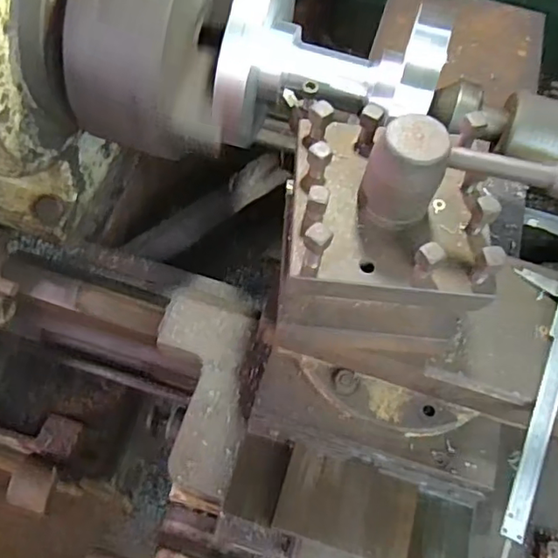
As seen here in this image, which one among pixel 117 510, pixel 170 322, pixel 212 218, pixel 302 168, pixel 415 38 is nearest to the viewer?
pixel 302 168

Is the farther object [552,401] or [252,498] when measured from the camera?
[252,498]

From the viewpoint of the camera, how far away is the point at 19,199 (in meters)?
0.685

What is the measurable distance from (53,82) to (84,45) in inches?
2.39

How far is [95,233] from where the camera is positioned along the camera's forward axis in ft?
2.554

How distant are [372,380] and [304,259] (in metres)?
0.187

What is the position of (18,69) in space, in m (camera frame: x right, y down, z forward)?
(-0.223, -0.180, 0.493)

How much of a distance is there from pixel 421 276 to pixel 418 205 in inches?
1.88

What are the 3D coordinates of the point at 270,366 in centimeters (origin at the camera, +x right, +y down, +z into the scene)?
(-0.8, 8.1, 55.2)

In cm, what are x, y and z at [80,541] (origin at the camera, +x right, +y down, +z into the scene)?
(-45.2, 59.5, 135.8)

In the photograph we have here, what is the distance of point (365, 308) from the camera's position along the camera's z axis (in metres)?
0.463

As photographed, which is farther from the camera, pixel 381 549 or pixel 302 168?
pixel 381 549

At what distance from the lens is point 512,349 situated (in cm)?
50.4

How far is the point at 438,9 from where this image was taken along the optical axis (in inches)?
31.44

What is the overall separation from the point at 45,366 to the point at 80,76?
0.672 meters

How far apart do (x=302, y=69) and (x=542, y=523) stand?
473 millimetres

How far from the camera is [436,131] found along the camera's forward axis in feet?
1.183

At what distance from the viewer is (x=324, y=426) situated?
1.745 feet

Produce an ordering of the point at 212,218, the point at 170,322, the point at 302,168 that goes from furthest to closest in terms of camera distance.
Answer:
the point at 212,218, the point at 170,322, the point at 302,168

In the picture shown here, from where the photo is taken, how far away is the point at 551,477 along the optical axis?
575 mm

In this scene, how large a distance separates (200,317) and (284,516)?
0.689 ft

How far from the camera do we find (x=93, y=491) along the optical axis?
54.66 inches

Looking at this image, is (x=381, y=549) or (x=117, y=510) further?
(x=117, y=510)
